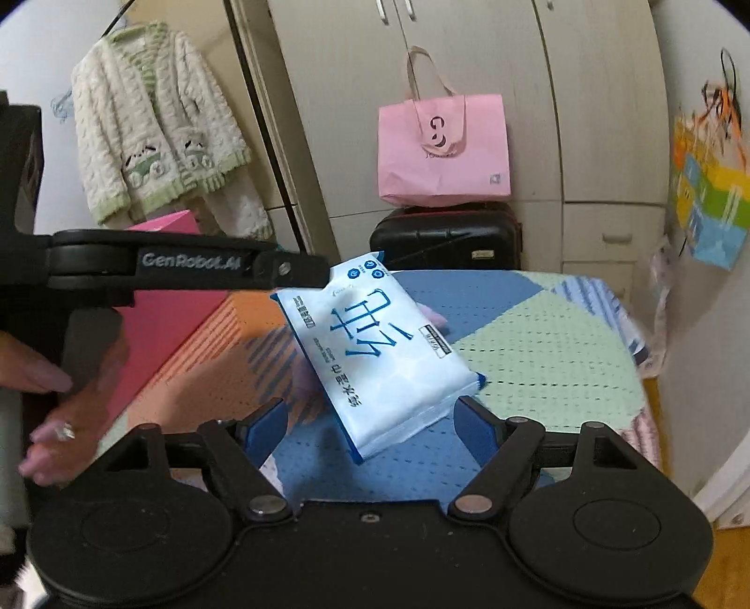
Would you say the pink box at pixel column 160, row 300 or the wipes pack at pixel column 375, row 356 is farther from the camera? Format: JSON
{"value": "pink box"}
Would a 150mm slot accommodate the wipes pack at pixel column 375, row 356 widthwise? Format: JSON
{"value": true}
